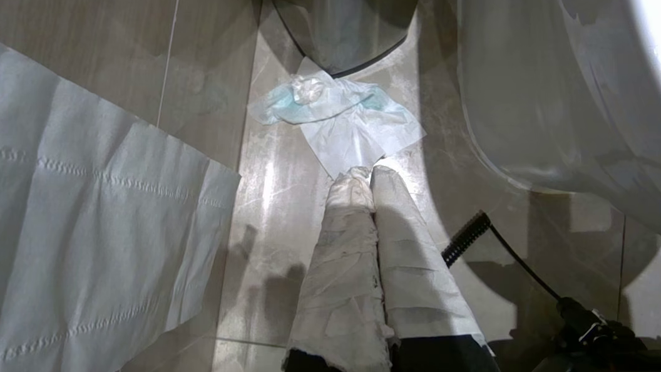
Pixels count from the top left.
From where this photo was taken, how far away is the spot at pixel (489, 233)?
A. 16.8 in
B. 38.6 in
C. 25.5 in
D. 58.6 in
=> C
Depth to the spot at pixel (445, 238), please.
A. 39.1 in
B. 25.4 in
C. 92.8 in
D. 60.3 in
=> B
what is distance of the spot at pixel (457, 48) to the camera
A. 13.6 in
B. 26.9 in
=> B
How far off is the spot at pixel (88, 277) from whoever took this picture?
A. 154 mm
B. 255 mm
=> A
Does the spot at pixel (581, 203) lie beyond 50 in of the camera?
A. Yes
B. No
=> B
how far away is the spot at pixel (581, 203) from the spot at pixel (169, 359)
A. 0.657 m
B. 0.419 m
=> A
